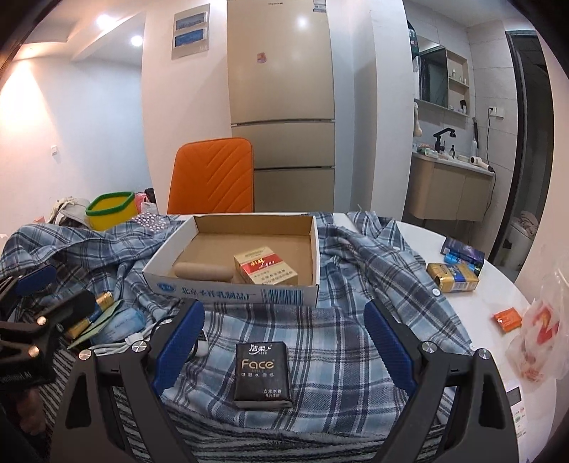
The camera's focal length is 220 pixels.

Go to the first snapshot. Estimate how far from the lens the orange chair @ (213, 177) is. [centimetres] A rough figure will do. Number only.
69
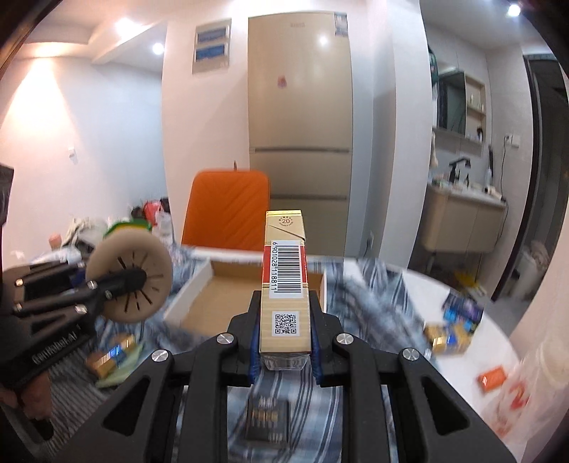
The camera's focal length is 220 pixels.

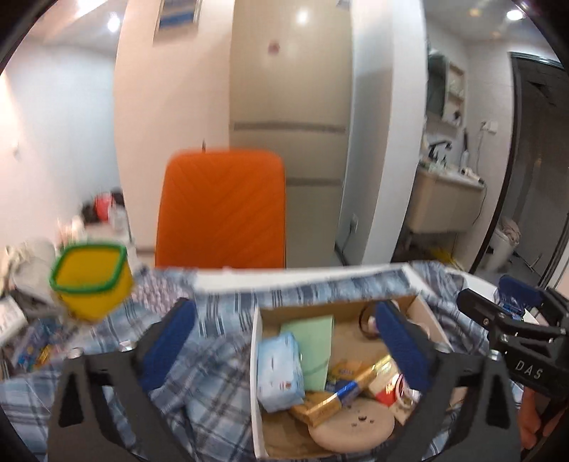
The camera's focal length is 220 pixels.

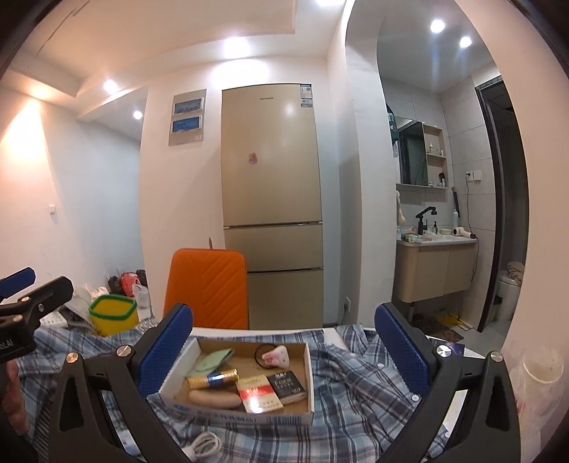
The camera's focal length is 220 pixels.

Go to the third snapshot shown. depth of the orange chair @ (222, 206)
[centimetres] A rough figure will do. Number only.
53
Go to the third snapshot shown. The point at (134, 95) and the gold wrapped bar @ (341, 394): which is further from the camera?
point at (134, 95)
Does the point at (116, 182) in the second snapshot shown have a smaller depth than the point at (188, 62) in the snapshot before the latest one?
no
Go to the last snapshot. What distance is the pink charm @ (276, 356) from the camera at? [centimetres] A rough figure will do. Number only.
38
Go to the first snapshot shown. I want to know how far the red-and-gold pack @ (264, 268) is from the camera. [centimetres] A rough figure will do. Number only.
29
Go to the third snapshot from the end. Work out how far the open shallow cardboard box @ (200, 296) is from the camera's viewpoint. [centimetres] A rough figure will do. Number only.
39
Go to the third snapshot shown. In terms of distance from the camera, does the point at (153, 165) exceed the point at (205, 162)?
yes
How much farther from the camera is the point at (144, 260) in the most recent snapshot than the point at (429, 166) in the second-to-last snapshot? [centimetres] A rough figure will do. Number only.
62
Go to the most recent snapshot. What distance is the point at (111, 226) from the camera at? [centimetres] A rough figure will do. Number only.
242
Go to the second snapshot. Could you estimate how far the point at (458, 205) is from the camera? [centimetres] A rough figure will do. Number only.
103
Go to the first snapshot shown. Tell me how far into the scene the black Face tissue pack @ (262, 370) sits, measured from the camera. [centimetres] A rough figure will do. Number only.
16
